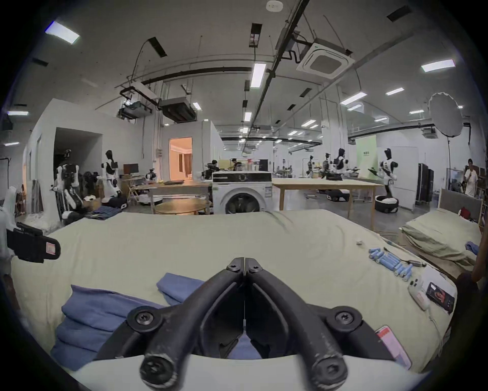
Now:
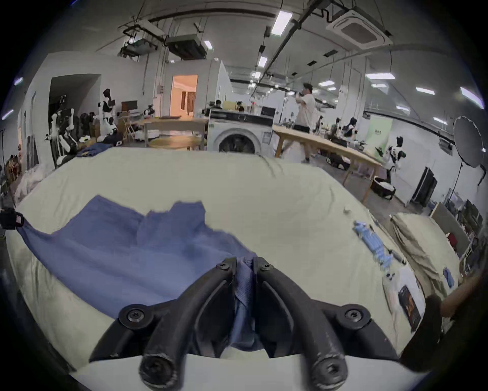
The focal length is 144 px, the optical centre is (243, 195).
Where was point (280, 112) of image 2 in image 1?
[272, 161]
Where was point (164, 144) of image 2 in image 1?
[170, 209]
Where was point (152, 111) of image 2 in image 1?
[154, 175]
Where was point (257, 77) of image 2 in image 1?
[245, 132]
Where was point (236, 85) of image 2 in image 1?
[227, 142]
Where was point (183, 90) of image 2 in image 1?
[180, 153]
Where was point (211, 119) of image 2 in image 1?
[214, 183]
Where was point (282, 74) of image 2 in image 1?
[267, 125]
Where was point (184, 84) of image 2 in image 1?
[179, 146]
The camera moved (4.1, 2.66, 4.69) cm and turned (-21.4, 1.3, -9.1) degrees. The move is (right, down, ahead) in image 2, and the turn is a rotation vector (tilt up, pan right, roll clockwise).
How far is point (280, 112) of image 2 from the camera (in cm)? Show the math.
Same point in image 1: (272, 161)
Lens distortion: too large to triangulate
Depth ≈ 657.7 cm
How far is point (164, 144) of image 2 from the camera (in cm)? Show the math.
Same point in image 1: (170, 209)
Lens distortion: too large to triangulate
Depth ≈ 146.2 cm
